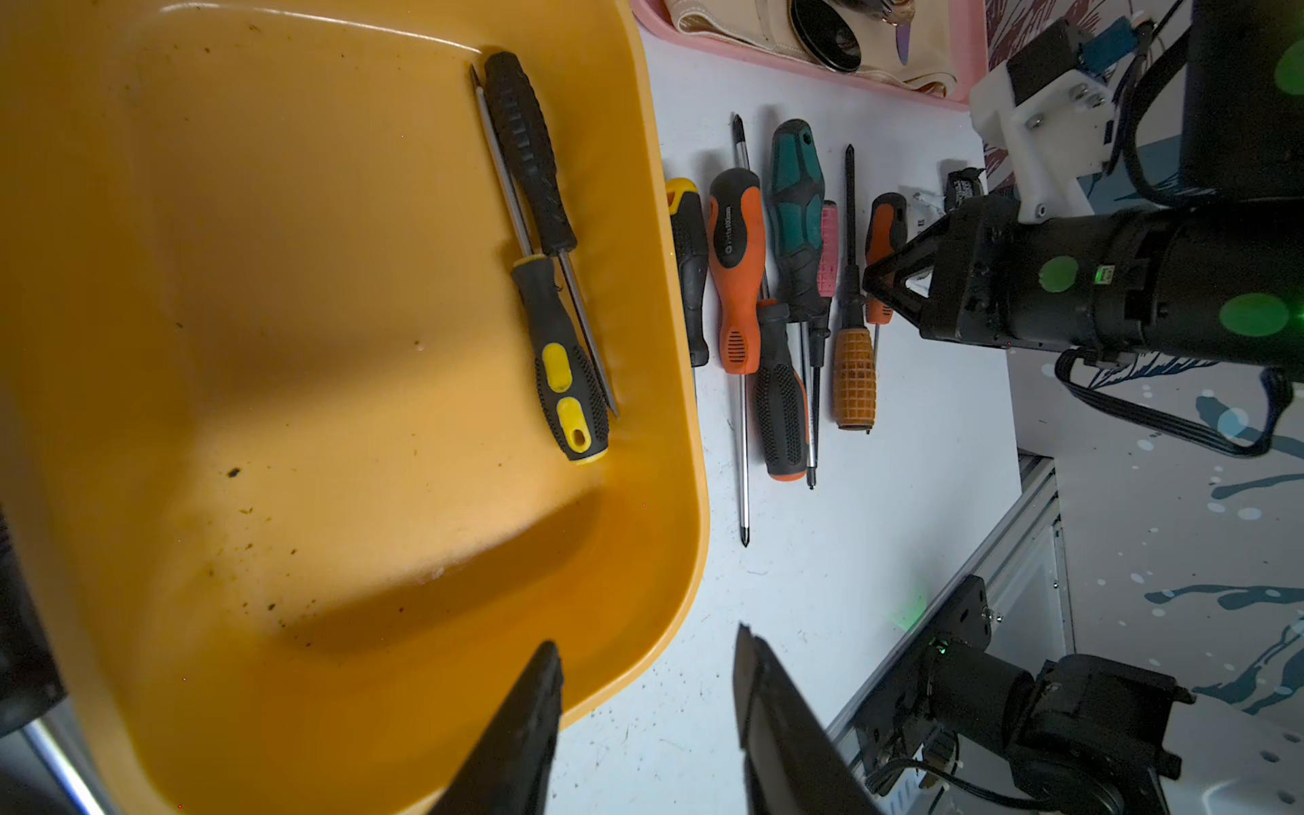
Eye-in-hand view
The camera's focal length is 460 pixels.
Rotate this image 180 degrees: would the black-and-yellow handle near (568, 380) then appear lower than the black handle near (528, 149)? no
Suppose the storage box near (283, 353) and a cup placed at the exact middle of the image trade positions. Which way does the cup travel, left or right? left
